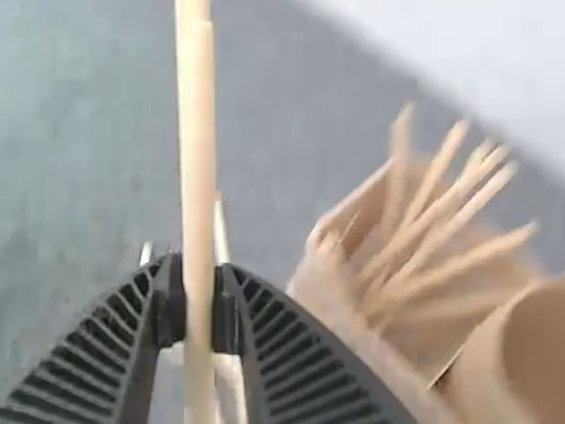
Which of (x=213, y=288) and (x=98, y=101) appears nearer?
(x=213, y=288)

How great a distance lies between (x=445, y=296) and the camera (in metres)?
0.288

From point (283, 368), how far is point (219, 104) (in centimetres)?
37.3

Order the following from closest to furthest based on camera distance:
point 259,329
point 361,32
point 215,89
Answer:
point 259,329
point 215,89
point 361,32

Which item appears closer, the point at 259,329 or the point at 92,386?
the point at 92,386

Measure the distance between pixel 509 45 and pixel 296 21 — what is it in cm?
17.8

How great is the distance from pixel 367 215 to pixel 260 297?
0.165 meters

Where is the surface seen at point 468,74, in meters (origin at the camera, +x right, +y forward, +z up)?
(0.152, 0.480, 0.113)

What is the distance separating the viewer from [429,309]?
0.295 meters

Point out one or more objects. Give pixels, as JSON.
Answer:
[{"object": "basket", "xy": [374, 309]}]

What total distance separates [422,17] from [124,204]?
278mm

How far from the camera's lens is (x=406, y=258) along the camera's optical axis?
0.285 metres

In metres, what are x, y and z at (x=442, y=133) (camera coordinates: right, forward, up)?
(0.134, 0.493, 0.066)

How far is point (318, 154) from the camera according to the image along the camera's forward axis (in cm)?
45.2

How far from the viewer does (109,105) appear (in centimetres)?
42.3

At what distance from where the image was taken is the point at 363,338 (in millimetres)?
224

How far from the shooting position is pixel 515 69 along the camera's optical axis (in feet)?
1.494

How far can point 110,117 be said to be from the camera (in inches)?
16.51
